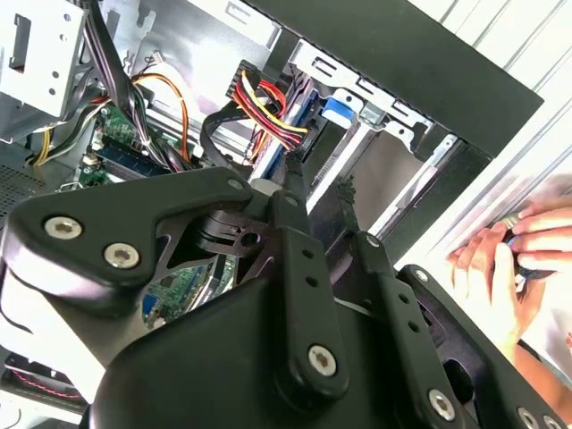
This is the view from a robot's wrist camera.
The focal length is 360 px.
Q1. Is the spot at [166, 307] nearer to the camera than the spot at [206, 286], or the other way round?
A1. The spot at [206, 286].

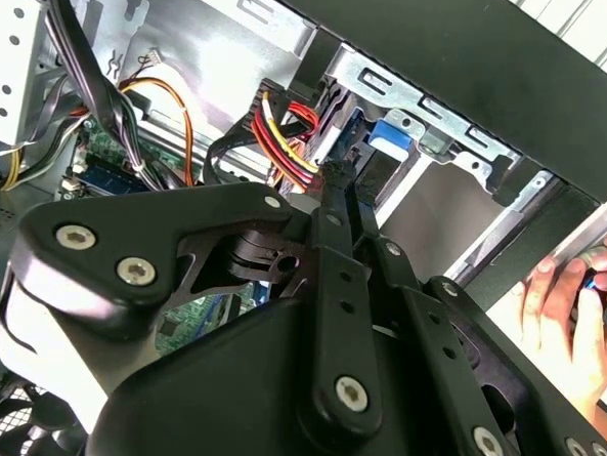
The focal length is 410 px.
Q2. Is the spot at [434, 84] nearer to the camera than the spot at [580, 219], or the other way round?
A2. The spot at [434, 84].

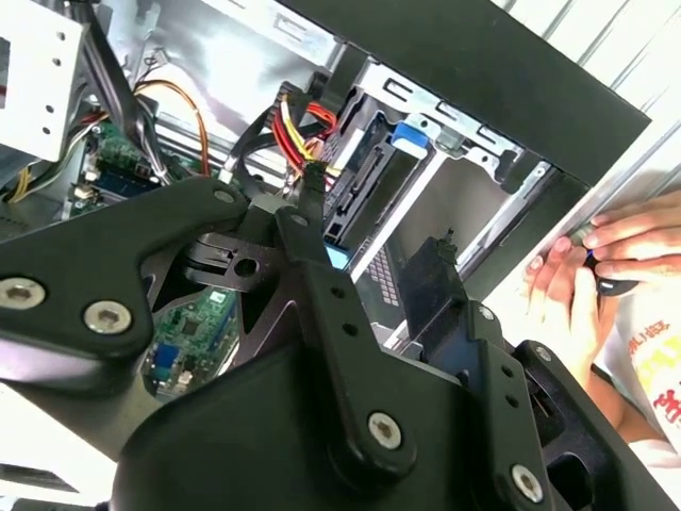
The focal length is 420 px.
Q3. Is the spot at [280, 36] nearer to the camera than the spot at [333, 429], or the other way round?
A3. The spot at [333, 429].

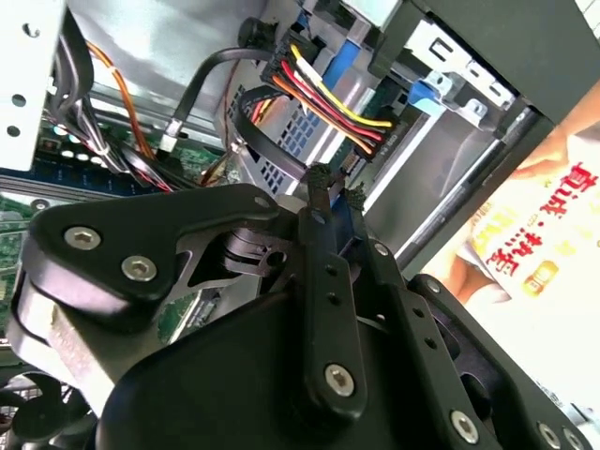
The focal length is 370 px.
Q4. Is the spot at [246, 141] nearer to the camera than the spot at [376, 324], or the other way round?
A4. The spot at [376, 324].

